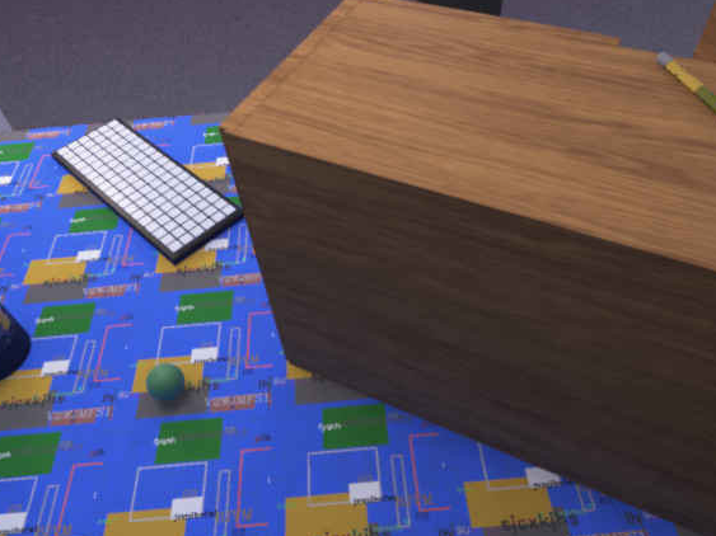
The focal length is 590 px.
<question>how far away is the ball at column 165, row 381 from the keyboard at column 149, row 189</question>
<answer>approximately 36.3 cm</answer>
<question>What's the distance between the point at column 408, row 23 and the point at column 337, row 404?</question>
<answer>approximately 40.8 cm</answer>
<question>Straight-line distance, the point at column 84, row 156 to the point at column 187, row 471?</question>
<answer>approximately 58.5 cm</answer>
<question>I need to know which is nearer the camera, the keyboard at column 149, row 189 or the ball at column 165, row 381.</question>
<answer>the ball</answer>
